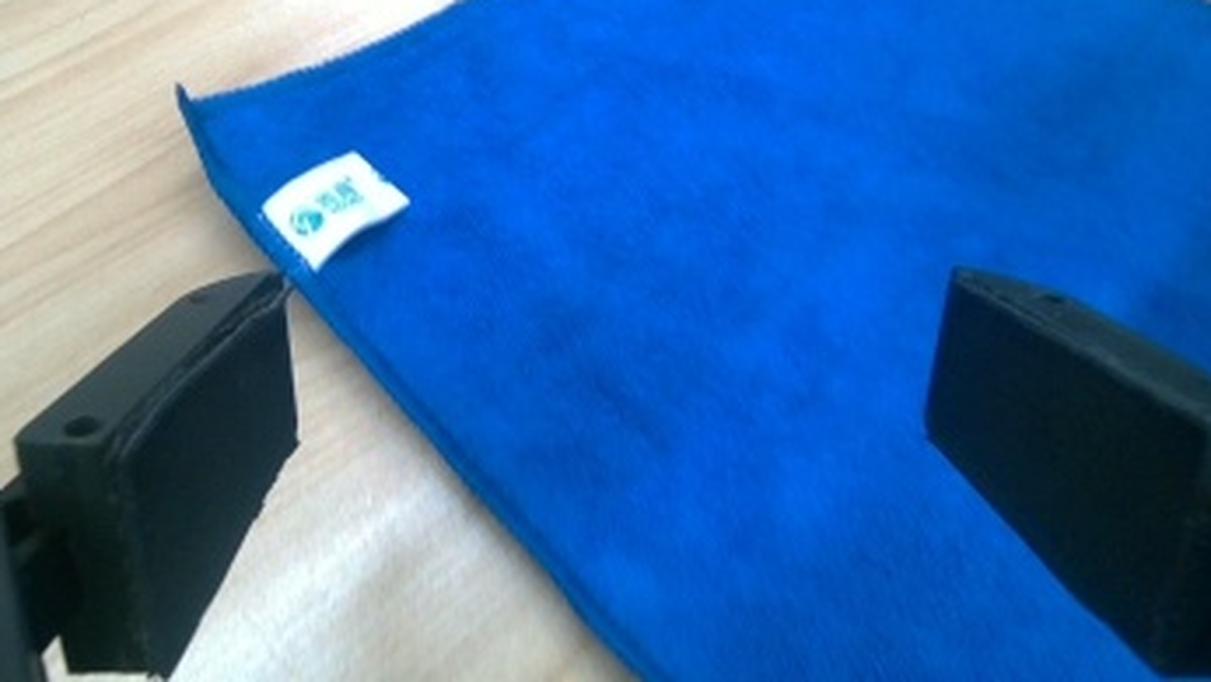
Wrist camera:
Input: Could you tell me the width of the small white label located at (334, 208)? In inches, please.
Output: 0.8 inches
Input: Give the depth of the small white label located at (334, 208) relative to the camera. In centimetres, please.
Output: 18.6 centimetres
